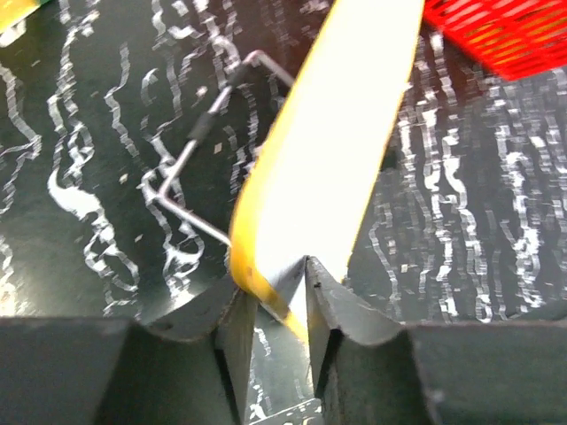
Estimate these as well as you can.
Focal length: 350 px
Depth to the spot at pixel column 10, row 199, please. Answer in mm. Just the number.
202
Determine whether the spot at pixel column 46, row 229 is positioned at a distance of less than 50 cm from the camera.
yep
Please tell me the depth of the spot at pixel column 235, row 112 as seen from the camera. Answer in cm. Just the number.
28.0
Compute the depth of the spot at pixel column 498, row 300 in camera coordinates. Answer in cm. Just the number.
42.4
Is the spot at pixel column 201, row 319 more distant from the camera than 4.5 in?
nope
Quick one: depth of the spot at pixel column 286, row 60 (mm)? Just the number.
310
